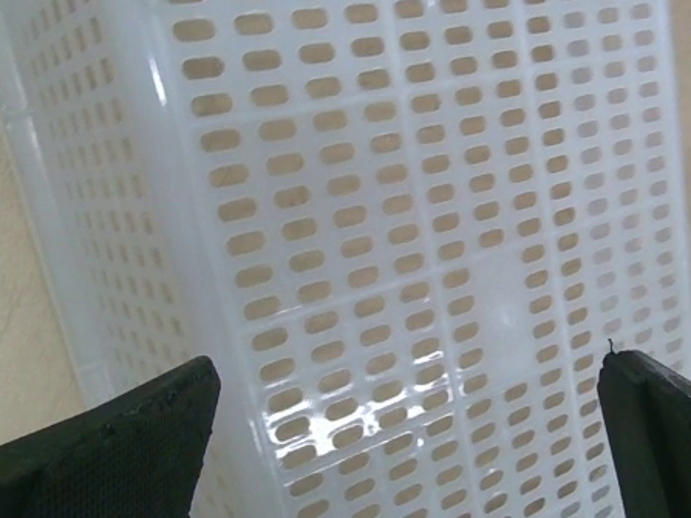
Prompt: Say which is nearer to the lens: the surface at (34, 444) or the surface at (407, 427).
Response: The surface at (34, 444).

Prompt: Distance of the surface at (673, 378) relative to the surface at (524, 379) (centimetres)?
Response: 12.1 cm.

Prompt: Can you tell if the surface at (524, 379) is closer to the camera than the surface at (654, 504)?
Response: No.

